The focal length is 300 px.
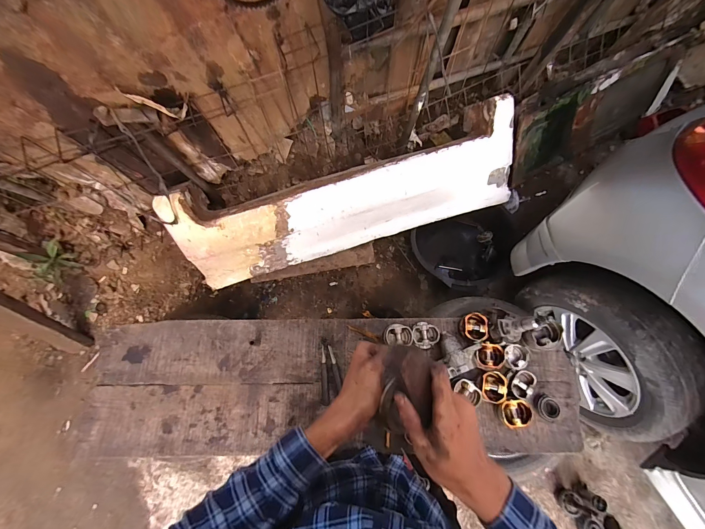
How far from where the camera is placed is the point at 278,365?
2.695 feet

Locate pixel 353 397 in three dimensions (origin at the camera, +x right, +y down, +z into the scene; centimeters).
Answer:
(0.2, 15.0, 34.1)

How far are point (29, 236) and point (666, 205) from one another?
6.793 feet

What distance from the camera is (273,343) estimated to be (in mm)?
840

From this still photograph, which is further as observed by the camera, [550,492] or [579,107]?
[579,107]

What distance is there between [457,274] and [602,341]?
585mm

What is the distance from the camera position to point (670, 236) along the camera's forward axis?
0.705 m

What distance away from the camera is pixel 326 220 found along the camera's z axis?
46.10 inches

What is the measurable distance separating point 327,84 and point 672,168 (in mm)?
999

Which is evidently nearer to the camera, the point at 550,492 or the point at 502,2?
the point at 502,2

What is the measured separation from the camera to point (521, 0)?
993mm

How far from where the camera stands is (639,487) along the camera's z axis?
1165mm

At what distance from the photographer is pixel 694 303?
0.682 meters

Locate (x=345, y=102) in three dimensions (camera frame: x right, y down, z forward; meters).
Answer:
(-0.026, -0.632, 1.179)

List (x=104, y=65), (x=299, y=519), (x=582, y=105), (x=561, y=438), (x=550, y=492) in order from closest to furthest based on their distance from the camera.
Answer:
1. (x=299, y=519)
2. (x=104, y=65)
3. (x=561, y=438)
4. (x=550, y=492)
5. (x=582, y=105)

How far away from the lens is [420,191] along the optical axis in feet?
3.961

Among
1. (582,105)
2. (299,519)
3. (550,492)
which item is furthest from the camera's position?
(582,105)

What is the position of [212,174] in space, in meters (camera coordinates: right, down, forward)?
(-0.542, -0.349, 1.170)

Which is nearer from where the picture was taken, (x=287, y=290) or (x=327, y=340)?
(x=327, y=340)

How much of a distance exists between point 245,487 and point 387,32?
3.696 feet

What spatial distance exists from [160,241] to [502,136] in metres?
1.482

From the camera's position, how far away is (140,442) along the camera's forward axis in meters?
0.752

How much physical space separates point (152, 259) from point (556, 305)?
163.2 cm
